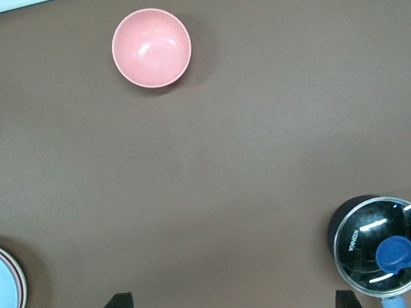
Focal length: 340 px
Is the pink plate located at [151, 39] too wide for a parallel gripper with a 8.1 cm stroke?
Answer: Yes.
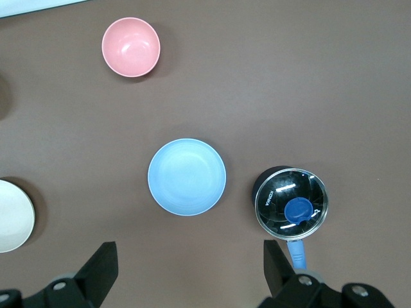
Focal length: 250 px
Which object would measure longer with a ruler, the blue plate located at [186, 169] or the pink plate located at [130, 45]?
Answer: The blue plate.
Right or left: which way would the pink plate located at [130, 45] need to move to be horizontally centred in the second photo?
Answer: Right.
